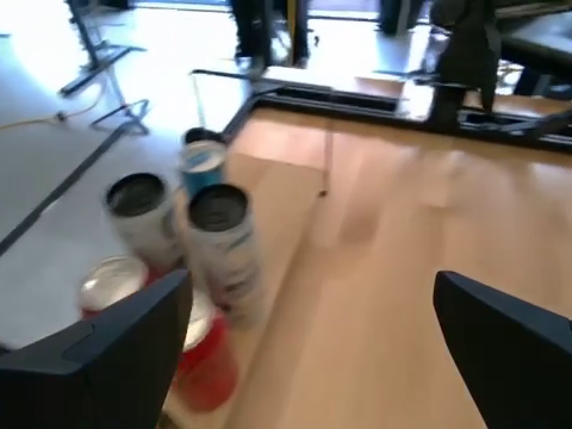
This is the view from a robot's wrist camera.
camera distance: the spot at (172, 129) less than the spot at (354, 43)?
yes
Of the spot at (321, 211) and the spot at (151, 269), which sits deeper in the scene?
the spot at (321, 211)
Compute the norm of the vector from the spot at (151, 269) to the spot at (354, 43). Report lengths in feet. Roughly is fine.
9 ft
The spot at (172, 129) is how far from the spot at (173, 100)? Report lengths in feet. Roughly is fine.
1 ft
